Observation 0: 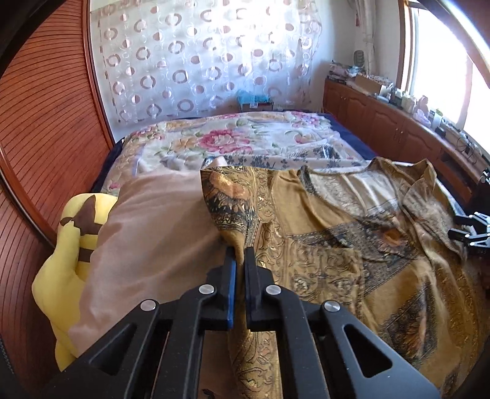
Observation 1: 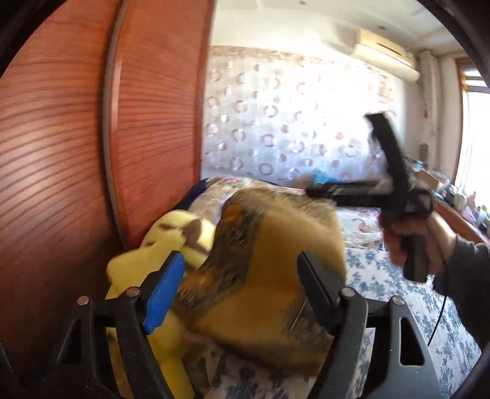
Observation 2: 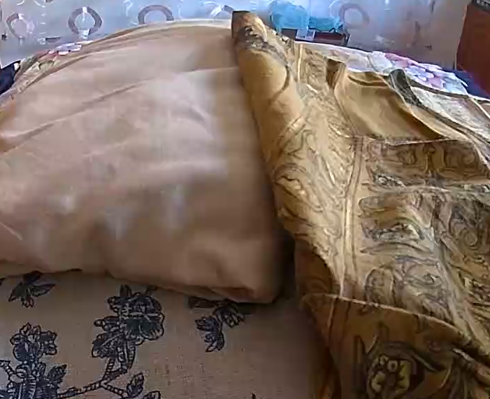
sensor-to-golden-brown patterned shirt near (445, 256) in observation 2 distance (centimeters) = 16
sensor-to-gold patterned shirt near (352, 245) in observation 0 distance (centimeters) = 19
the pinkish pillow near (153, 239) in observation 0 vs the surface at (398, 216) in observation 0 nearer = pinkish pillow near (153, 239) in observation 0
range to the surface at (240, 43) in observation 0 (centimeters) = 131
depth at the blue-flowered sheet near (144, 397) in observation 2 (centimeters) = 12
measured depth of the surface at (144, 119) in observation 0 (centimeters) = 164
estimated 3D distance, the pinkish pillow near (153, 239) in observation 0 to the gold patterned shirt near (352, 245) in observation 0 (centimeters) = 21
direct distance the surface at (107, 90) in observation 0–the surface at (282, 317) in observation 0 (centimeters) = 218
